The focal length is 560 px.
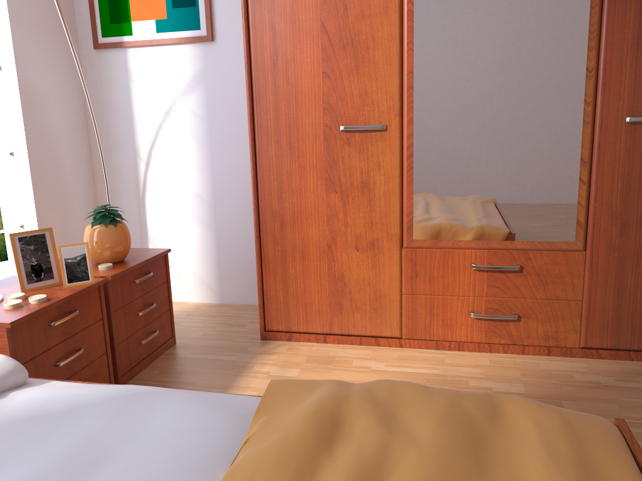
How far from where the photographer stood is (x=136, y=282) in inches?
83.0

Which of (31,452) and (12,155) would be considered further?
(12,155)

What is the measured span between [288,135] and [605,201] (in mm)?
1216

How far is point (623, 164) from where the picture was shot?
1.99 metres

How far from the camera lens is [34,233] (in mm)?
1799

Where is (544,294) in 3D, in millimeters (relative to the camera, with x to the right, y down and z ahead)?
(863, 209, 2148)

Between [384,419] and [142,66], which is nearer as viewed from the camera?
[384,419]

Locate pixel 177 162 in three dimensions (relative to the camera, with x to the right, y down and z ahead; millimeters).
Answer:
(-740, -402, 2861)

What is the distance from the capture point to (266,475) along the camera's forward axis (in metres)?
0.93

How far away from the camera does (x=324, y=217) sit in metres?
2.27

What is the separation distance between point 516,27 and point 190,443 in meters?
1.73

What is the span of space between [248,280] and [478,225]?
1280mm

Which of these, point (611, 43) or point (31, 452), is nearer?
point (31, 452)

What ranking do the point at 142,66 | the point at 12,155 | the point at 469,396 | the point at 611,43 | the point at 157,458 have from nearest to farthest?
the point at 157,458, the point at 469,396, the point at 611,43, the point at 12,155, the point at 142,66

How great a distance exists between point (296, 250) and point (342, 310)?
0.32 metres

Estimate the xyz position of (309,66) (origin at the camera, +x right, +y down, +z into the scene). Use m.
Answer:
(-0.05, -0.68, 2.16)

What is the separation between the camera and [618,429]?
3.68 feet

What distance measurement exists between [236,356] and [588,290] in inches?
55.1

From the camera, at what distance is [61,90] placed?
272 centimetres

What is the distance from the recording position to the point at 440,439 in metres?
1.02

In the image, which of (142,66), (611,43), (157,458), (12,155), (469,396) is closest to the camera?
(157,458)

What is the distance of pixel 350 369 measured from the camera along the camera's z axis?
2.12 m

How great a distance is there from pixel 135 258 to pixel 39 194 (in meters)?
0.76
